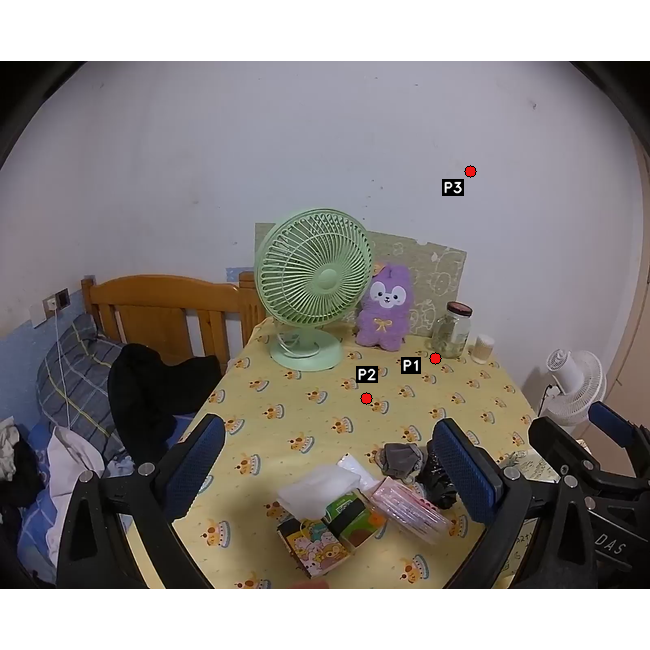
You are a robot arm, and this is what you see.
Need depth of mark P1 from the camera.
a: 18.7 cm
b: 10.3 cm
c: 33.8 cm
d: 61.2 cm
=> d
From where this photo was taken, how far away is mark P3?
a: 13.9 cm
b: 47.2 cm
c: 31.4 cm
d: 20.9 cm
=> b
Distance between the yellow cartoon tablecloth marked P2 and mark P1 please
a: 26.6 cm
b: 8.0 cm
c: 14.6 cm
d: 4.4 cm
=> a
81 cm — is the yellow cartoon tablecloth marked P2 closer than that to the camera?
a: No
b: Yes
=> b
